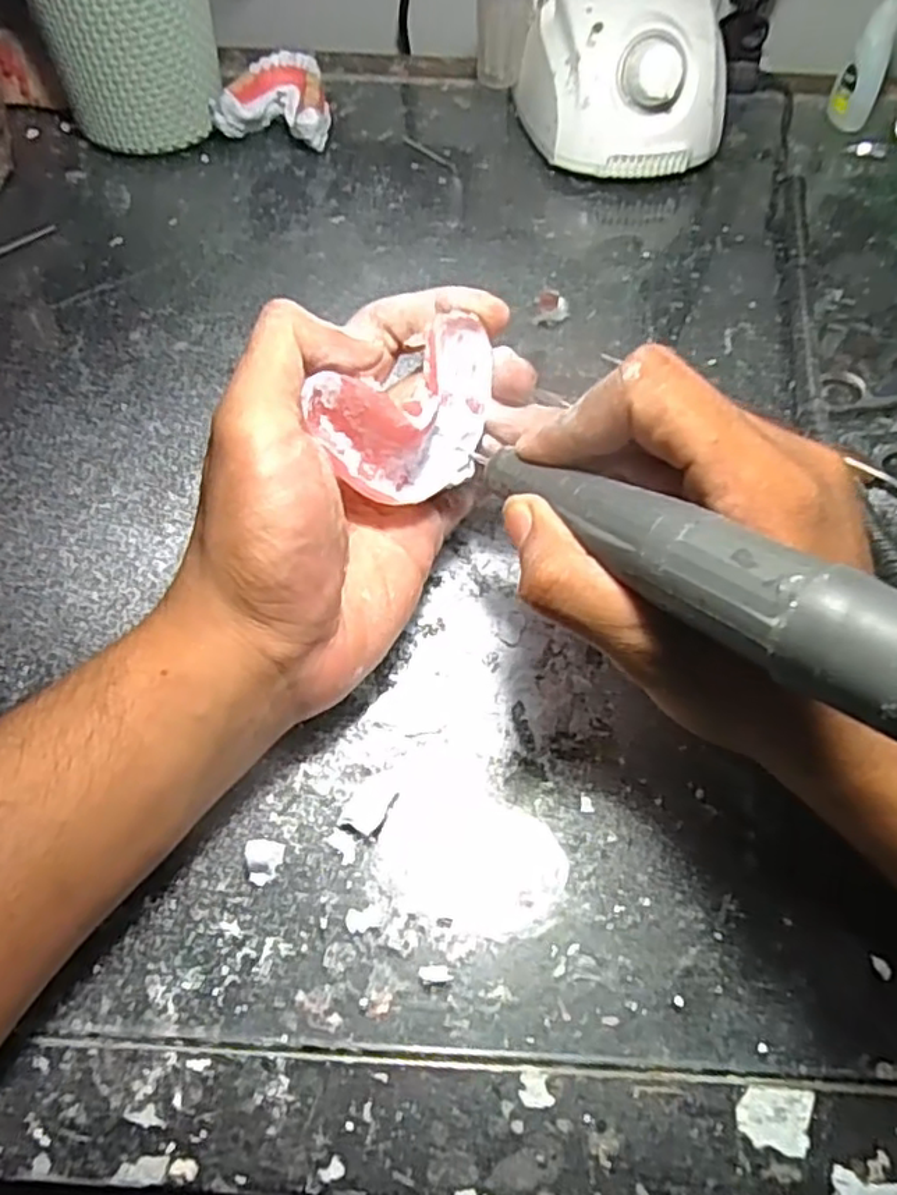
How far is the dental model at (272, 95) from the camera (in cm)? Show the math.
Endpoints: (212, 105), (329, 105)
Real size ≈ 7.0 cm
Size in pixels = 329 − 212 = 117 px
Focal length ≈ 800 px
Distance from the camera = focal length × real size ÷ size in pixels = 800 × 7.0 ÷ 117 = 47.9 cm
